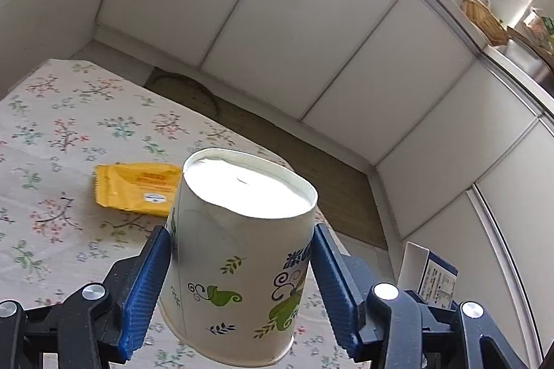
Q1. A laser rangefinder at the camera fires one pulse that strikes both the paper cup and the yellow packet at pixel 128,187. Does the reflection off the paper cup come back earlier?
A1. yes

Q2. A laser rangefinder at the camera fires one pulse that strikes both the paper cup and the yellow packet at pixel 128,187. Does the reflection off the paper cup come back later?
A2. no

Q3. Shifting the paper cup which way, right or left in the camera view, would widen the horizontal gap between it and the yellow packet at pixel 128,187?
A3. right

Q4. Suppose a straight sweep across the picture passes the paper cup and then the yellow packet at pixel 128,187. Does it end on the left or right side?
A4. left

